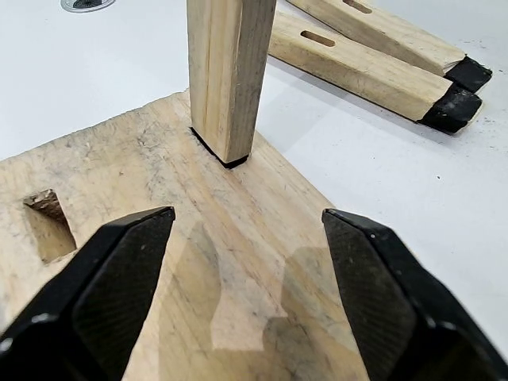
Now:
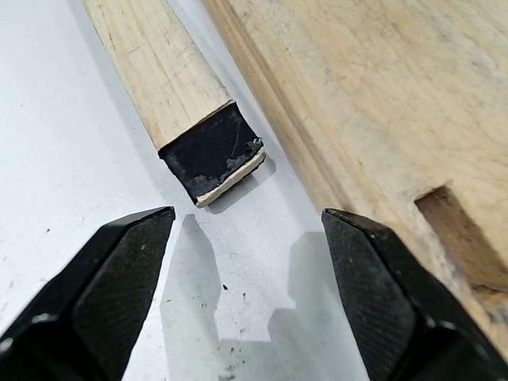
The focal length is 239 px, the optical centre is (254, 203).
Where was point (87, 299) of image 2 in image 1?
on the gripper
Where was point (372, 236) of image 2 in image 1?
on the gripper
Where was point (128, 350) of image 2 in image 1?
on the gripper
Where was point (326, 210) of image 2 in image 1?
on the gripper
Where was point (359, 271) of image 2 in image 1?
on the gripper
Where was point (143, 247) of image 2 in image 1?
on the gripper
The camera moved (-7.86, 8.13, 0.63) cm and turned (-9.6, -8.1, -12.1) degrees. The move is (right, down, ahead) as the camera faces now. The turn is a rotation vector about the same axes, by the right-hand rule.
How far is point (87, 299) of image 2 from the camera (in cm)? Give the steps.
Match in image 1: it moves with the camera, so can't triangulate
Estimated depth ~ 5.4 cm
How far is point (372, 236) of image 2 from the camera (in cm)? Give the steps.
Match in image 1: it moves with the camera, so can't triangulate
Estimated depth ~ 6.6 cm
